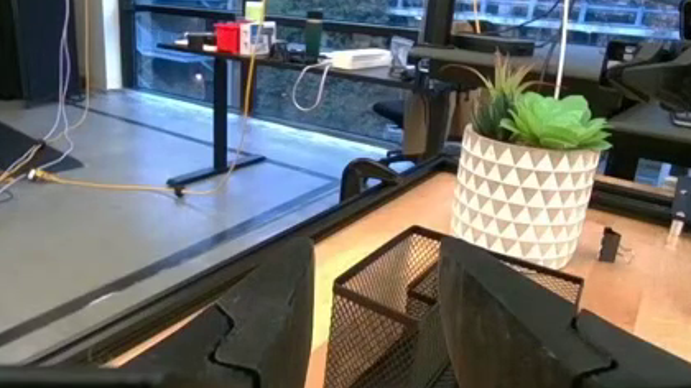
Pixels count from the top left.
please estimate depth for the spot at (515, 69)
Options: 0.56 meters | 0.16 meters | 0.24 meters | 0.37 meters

0.56 meters

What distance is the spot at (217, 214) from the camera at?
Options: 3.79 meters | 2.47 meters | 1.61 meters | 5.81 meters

2.47 meters

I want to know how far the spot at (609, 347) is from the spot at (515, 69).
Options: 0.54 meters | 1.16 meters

0.54 meters

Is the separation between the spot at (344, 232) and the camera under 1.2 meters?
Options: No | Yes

Yes

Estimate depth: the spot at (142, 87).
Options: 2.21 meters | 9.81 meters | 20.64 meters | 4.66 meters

4.66 meters

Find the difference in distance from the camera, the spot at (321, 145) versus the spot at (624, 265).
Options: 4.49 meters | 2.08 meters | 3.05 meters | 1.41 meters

3.05 meters

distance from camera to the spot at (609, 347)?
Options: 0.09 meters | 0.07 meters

0.07 meters

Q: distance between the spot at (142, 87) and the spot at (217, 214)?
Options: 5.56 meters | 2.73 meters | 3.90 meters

2.73 meters

